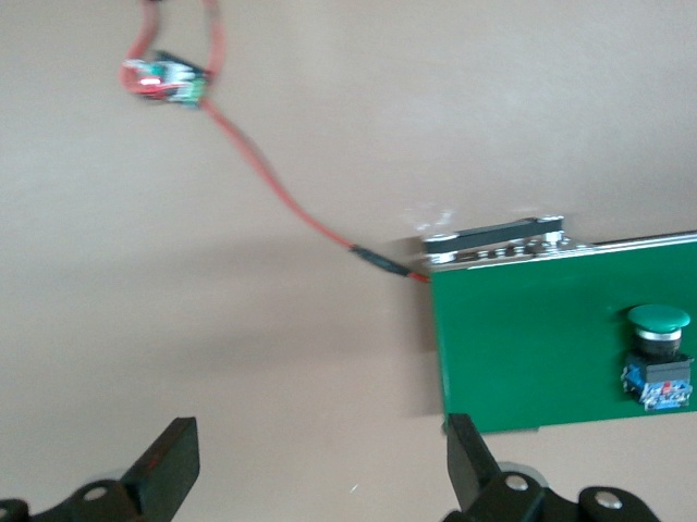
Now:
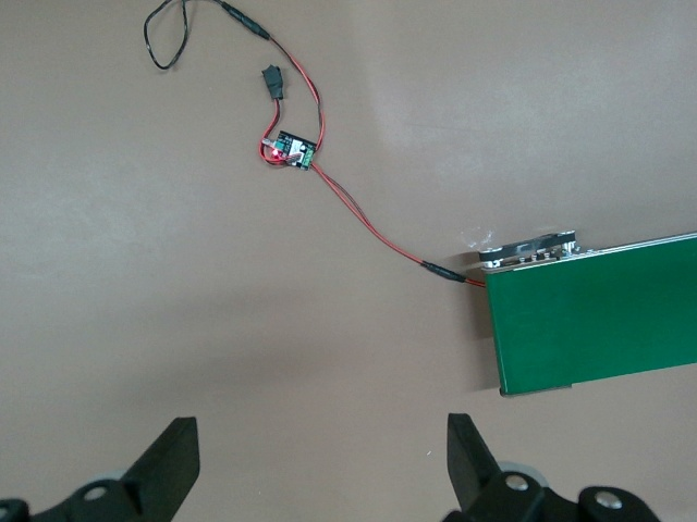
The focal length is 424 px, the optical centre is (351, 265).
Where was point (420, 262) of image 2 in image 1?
[350, 246]
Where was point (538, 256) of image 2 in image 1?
[507, 249]
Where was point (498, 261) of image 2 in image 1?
[450, 254]
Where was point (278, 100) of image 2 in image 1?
[154, 4]
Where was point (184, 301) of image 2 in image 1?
[35, 281]
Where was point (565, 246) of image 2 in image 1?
[548, 237]
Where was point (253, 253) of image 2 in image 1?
[124, 222]
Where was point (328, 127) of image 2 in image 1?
[226, 48]
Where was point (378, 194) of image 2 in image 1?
[295, 148]
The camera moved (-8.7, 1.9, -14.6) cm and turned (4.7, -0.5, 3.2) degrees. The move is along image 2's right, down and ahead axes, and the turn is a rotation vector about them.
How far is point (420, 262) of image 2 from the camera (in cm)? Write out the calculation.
In image 1: (350, 246)
Lens distortion: small
Corrected for the turn = (350, 246) rotated by (-4.7, 0.5, -3.2) degrees = (354, 281)
Shift in x = 354 - 420 = -66 px
Pixels from centre = 354 - 351 = 3 px
Depth = (focal length × move right - pixels from centre × move ahead) / shift = (424 × (-8.7) - 3 × (-14.6)) / (-66) = (-3688.8 - (-43.8)) / (-66) = -3645 / (-66) = 55.2 cm
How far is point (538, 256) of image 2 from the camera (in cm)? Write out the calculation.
In image 1: (507, 249)
Lens distortion: small
Corrected for the turn = (507, 249) rotated by (-4.7, 0.5, -3.2) degrees = (511, 275)
Shift in x = 511 - 538 = -27 px
Pixels from centre = 511 - 351 = 160 px
Depth = (focal length × move right - pixels from centre × move ahead) / shift = (424 × (-8.7) - 160 × (-14.6)) / (-27) = (-3688.8 - (-2336)) / (-27) = -1352.8 / (-27) = 50.1 cm
